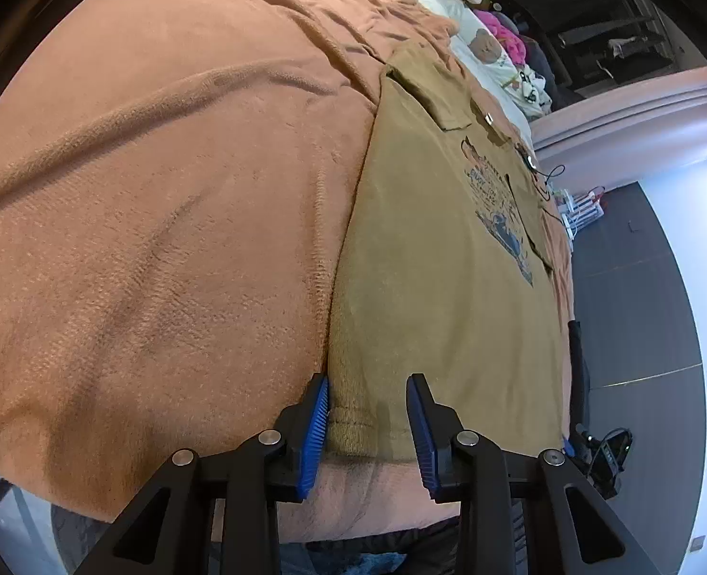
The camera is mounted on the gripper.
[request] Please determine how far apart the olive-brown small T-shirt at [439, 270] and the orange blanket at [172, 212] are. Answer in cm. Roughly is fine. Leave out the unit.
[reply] 17
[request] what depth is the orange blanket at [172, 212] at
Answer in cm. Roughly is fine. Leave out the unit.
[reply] 10
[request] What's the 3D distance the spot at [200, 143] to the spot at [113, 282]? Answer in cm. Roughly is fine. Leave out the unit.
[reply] 8
